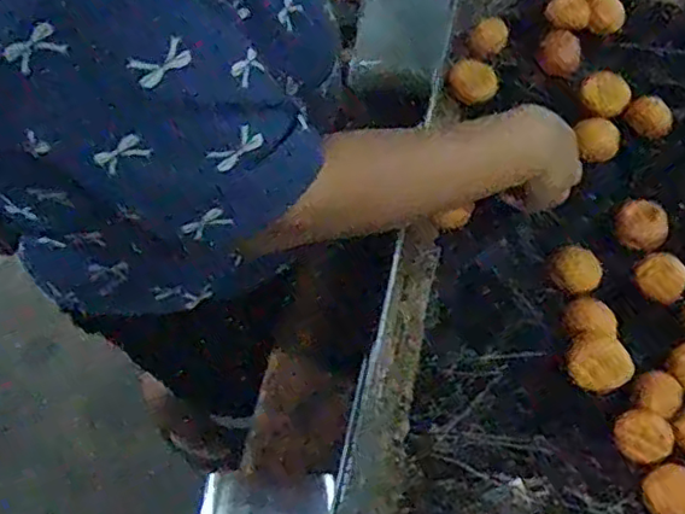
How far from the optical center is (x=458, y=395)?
25.67 inches

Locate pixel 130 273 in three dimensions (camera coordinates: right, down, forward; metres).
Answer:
(-0.218, 0.017, 0.719)

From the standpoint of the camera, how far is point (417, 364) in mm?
660

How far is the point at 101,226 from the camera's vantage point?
0.652 metres

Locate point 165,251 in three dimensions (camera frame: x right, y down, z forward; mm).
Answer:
(-178, -5, 704)

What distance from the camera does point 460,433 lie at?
0.638 m

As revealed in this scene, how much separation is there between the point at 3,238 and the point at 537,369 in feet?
1.723

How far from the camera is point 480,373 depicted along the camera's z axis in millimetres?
663

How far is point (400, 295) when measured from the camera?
0.687 metres

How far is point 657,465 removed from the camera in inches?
24.10

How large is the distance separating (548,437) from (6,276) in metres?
0.546

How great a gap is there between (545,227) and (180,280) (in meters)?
0.388

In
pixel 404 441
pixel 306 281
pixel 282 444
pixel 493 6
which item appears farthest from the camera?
pixel 493 6

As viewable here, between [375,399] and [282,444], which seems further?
[282,444]

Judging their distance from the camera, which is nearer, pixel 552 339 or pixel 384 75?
pixel 552 339

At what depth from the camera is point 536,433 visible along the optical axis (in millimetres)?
639

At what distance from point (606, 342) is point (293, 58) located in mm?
404

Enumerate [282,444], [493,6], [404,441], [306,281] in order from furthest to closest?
[493,6] > [306,281] > [282,444] > [404,441]

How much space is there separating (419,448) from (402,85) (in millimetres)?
443

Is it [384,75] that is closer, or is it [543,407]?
[543,407]

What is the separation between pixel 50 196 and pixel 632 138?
60.3 cm

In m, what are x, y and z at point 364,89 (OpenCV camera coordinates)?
(0.027, -0.205, 0.867)

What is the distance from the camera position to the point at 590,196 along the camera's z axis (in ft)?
2.504
